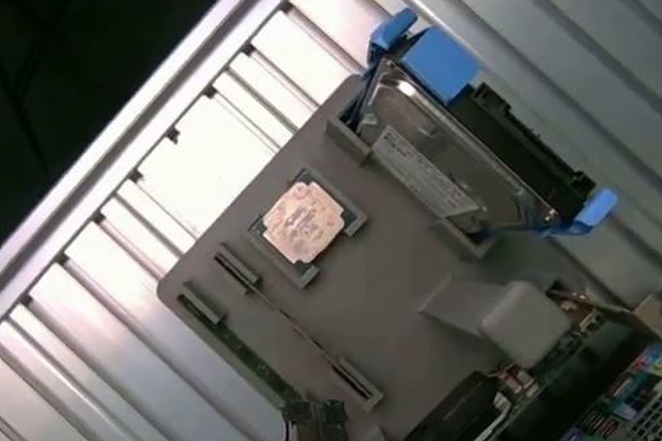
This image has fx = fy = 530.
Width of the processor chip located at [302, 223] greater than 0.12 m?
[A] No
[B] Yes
A

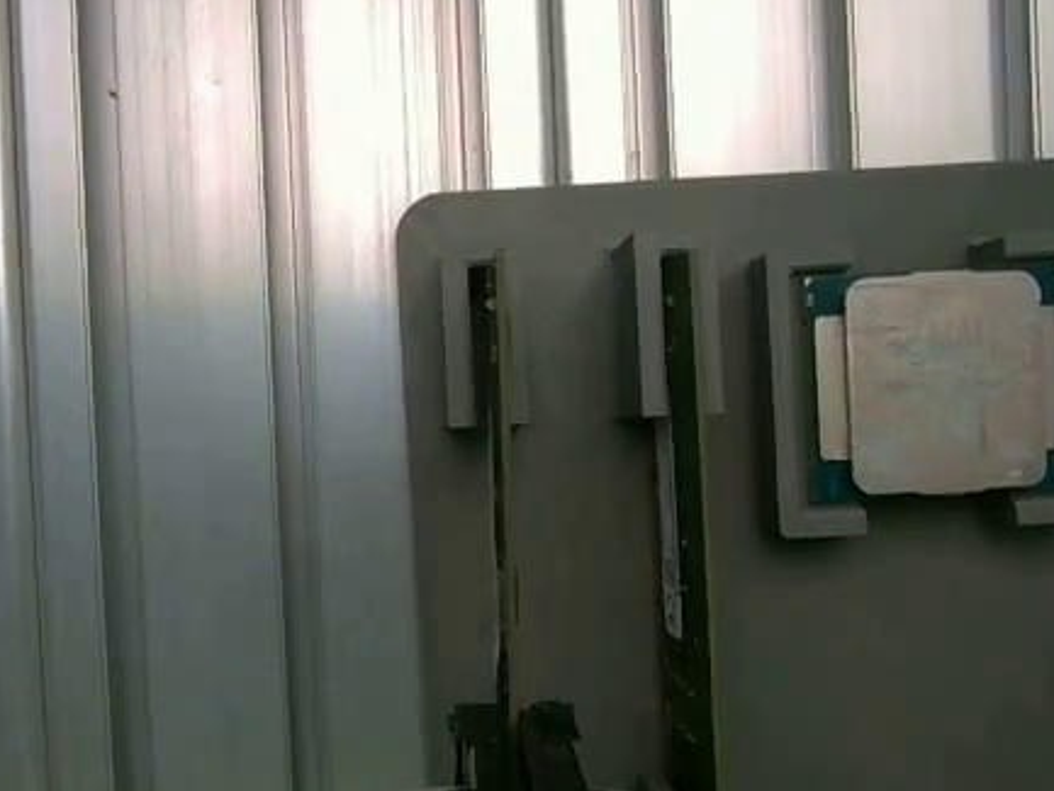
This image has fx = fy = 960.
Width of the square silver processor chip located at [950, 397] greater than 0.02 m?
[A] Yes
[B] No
A

